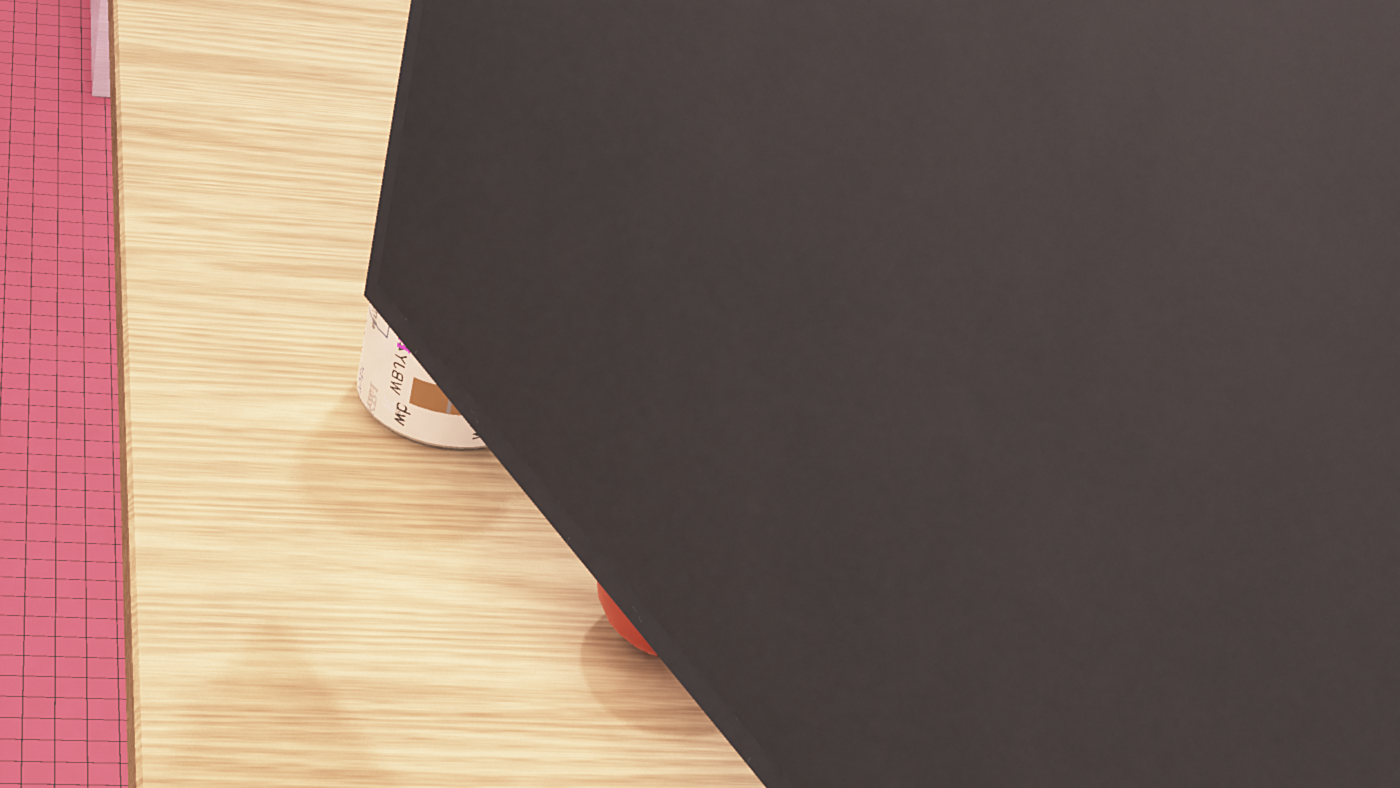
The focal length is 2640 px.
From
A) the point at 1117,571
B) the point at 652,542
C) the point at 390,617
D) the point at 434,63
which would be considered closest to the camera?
the point at 1117,571

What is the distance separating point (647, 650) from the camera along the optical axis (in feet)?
3.15

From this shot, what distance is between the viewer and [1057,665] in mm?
654

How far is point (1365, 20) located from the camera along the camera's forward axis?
0.54 meters

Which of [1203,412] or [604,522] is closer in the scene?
[1203,412]

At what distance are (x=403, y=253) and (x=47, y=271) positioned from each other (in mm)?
1808

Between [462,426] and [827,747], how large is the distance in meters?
0.34

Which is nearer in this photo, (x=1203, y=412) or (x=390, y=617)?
(x=1203, y=412)

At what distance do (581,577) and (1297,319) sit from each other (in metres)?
0.48

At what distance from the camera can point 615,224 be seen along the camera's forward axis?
797 mm

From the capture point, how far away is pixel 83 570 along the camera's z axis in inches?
89.50

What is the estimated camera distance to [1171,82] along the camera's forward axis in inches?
23.21

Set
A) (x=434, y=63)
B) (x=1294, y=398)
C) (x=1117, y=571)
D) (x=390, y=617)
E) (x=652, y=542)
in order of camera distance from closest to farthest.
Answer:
(x=1294, y=398)
(x=1117, y=571)
(x=652, y=542)
(x=434, y=63)
(x=390, y=617)

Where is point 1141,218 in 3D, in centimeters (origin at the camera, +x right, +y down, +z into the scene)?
(10.1, -4.0, 60.4)

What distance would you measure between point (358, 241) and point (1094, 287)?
60.5 centimetres

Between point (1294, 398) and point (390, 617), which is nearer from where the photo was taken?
point (1294, 398)

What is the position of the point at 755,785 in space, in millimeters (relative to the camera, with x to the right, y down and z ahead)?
(20, 138, 929)

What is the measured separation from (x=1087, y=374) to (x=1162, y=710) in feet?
0.27

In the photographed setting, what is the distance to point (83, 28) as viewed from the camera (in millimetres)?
3066

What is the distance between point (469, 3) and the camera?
0.85 meters

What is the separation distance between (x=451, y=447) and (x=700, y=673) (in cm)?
28.1

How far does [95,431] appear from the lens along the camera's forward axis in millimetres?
2438

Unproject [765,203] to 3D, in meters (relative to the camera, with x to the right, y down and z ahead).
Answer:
(0.018, -0.053, 0.729)
